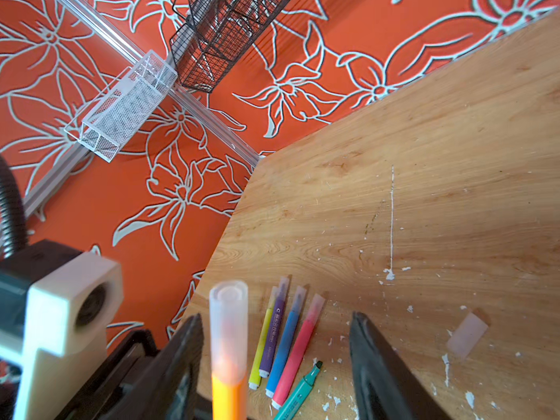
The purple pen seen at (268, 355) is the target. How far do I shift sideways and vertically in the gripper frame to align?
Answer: left: 0.9cm and down: 29.9cm
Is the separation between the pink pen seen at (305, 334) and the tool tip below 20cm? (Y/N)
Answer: N
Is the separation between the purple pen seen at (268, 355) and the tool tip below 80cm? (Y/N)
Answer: Y
